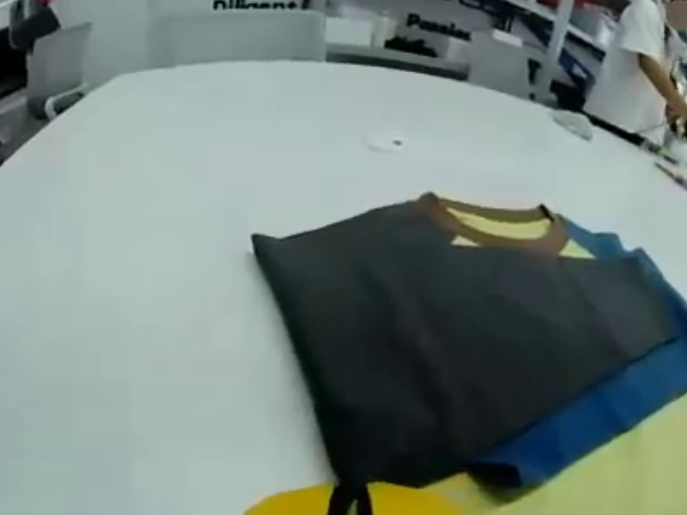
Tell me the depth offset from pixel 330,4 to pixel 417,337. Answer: -65.1 inches
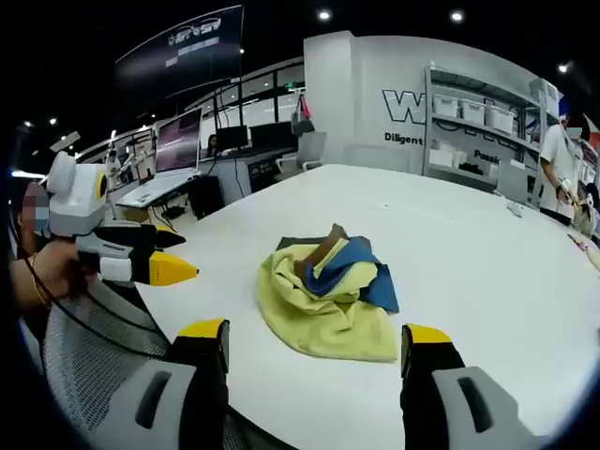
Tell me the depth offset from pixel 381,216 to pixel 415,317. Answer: -11.0 inches
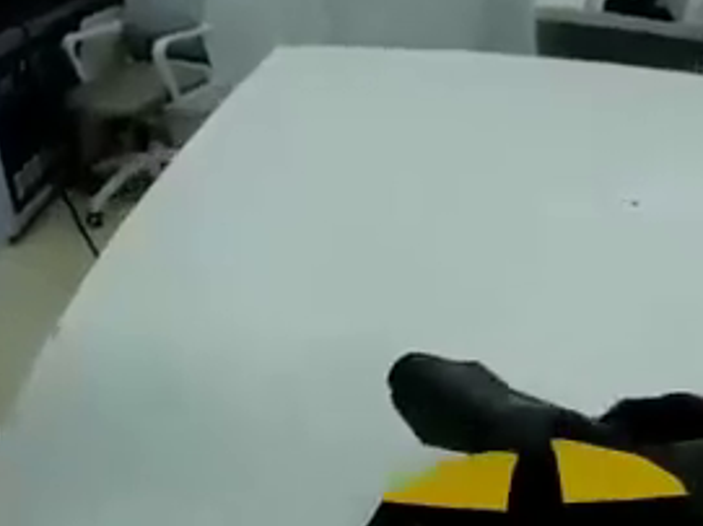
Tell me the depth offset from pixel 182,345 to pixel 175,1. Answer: 58.2 inches
